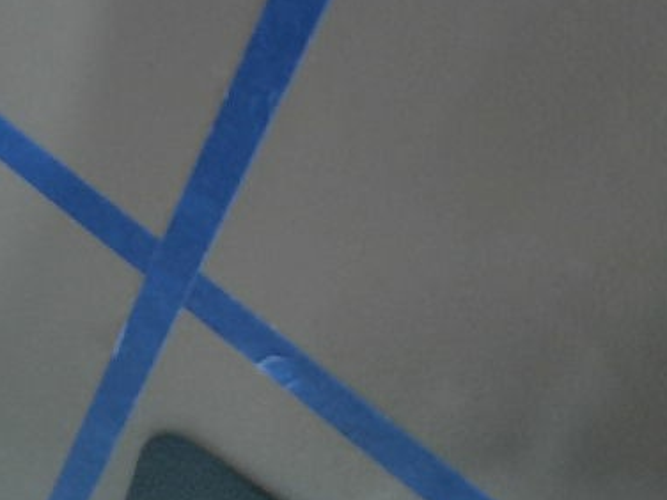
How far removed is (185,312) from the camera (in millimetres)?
174

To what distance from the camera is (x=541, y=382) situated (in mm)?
147

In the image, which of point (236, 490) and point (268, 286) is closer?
point (268, 286)

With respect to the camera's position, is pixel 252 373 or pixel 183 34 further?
pixel 252 373

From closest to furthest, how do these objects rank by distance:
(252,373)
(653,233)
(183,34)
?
(653,233), (183,34), (252,373)

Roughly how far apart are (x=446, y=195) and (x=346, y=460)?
0.204 feet

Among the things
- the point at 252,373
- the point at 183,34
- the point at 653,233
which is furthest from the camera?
the point at 252,373

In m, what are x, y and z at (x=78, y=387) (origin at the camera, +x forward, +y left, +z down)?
(0.198, 0.062, 0.034)

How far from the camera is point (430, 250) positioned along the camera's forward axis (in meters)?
0.15

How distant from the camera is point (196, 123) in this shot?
0.16 meters

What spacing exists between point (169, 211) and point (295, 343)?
37mm

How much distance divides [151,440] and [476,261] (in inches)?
3.71

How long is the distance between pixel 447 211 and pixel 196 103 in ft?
0.17

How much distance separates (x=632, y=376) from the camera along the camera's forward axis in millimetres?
139

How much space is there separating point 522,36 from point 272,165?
2.02 inches

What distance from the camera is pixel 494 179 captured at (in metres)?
0.14

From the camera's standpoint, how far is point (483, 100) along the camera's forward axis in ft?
0.43

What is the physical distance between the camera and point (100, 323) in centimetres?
18.7

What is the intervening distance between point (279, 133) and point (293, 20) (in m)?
0.02

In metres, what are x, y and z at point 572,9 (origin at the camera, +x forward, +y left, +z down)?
(0.122, -0.035, -0.036)

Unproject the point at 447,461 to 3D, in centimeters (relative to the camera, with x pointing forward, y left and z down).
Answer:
(16.0, -2.2, 4.1)

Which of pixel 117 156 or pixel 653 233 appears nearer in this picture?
pixel 653 233

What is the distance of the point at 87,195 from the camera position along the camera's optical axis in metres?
0.17
